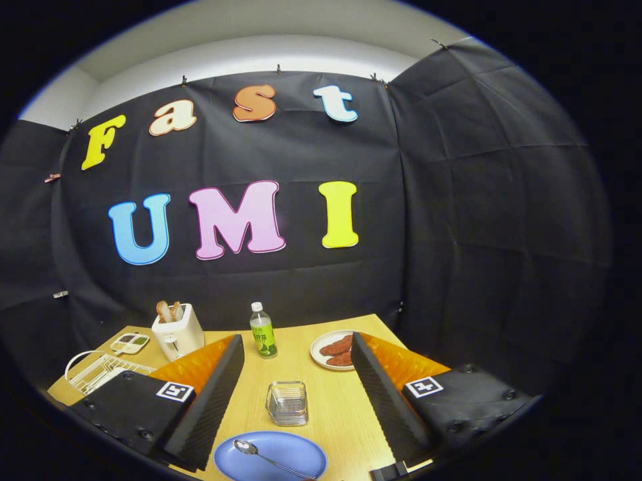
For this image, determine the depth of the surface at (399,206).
Approximately 37.9 inches.
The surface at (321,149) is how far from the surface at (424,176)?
Approximately 18.5 inches.
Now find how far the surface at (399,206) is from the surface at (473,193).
Approximately 14.9 inches.
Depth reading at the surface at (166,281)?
Approximately 28.1 inches.
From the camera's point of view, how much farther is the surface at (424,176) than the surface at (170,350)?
Approximately 16.3 inches.
